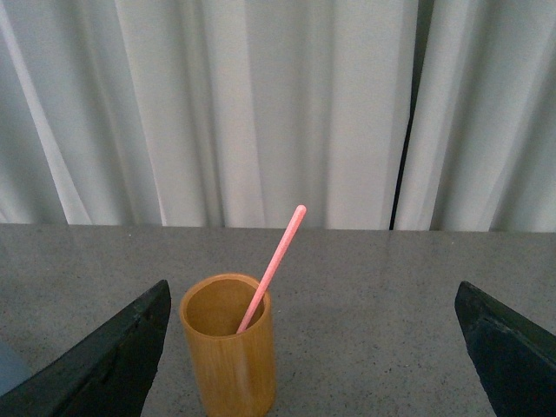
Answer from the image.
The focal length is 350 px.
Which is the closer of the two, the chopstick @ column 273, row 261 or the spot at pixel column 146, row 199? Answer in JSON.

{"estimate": "chopstick @ column 273, row 261"}

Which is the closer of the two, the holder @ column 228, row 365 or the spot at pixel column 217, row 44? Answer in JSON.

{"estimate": "holder @ column 228, row 365"}

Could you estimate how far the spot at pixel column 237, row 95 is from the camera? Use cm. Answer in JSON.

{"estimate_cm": 52.6}

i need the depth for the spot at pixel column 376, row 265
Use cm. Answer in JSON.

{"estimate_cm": 56.0}

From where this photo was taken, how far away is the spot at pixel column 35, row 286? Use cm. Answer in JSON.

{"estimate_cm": 53.2}

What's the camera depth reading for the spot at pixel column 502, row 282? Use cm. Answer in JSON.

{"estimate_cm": 52.0}

